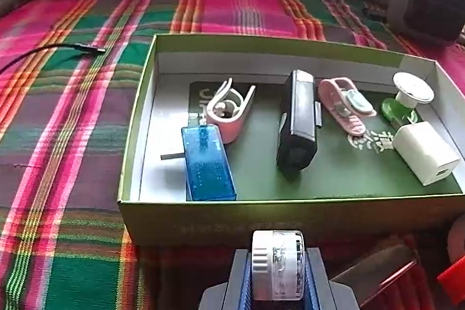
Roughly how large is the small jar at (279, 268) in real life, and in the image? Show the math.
Actual span ≈ 2.6 cm
Endpoints: (279, 230), (279, 301)
Span in pixels = 301 − 230 = 71 px
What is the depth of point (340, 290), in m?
0.095
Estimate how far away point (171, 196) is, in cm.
16.5
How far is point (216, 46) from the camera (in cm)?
22.3
